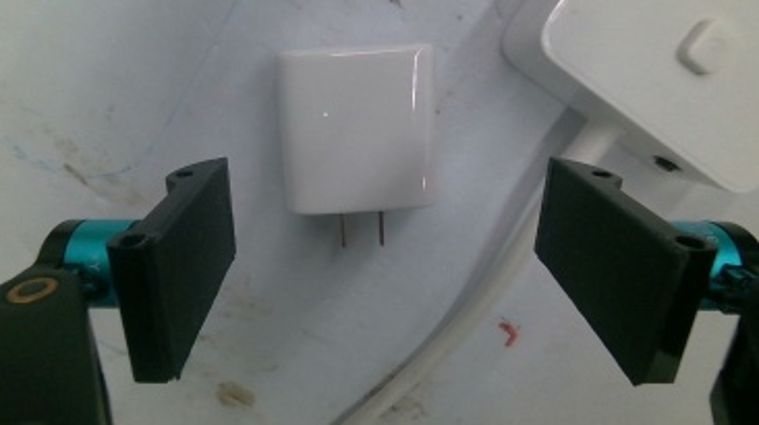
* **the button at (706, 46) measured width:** 14 mm.
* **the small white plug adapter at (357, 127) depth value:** 143 mm.
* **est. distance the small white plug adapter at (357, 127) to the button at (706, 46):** 99 mm.
